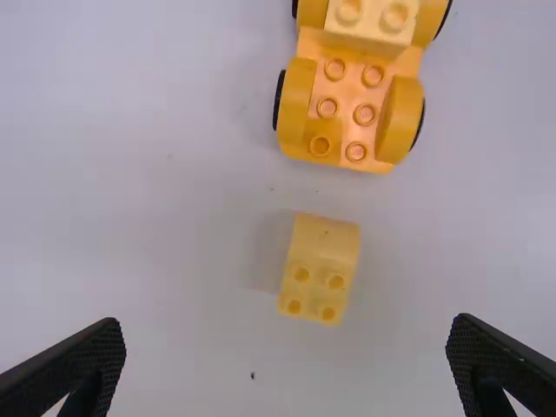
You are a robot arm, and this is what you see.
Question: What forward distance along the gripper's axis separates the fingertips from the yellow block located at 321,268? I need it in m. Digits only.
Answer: 0.055

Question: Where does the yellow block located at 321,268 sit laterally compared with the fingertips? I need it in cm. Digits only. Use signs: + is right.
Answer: +1.5

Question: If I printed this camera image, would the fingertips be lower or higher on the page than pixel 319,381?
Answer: higher

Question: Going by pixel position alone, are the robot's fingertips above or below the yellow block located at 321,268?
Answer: below

